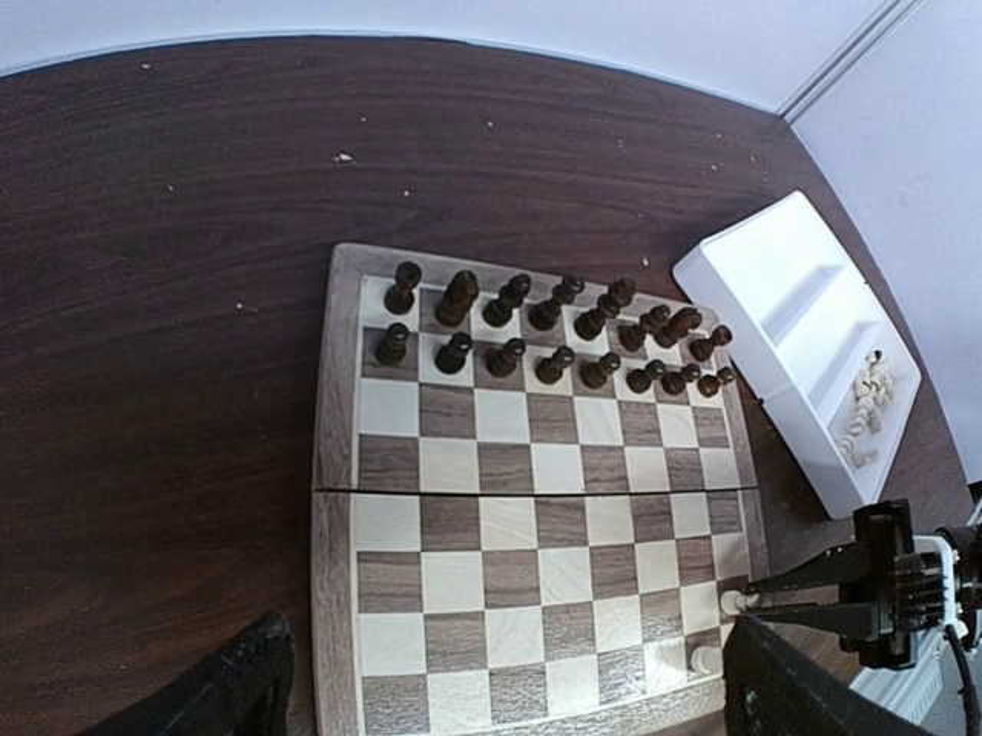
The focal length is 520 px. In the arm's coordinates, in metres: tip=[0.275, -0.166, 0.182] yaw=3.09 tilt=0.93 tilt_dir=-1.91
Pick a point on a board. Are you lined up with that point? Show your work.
Board: at (530, 543)
Where the gripper would land if lowered vertically: (394, 626)
Offset right in the image ≈ 0.068 m
Offset up in the image ≈ 0.046 m
Image right, in the arm's axes = (cos(yaw), sin(yaw)) = (cos(3.09), sin(3.09)) = (-0.999, 0.052)
Image up, in the arm's axes = (-sin(yaw), cos(yaw)) = (-0.052, -0.999)
Move = offset right * image right + offset up * image up = 0.068 * (-0.999, 0.052) + 0.046 * (-0.052, -0.999) = (-0.070, -0.042) m
New position = tip + move = (0.275, -0.166) + (-0.070, -0.042) = (0.205, -0.208) m
Distance to move = sqrt((-0.070)^2 + (-0.042)^2) = 0.082 m
Lined up (within 0.02 m)? 0.082 >= 0.02, so no
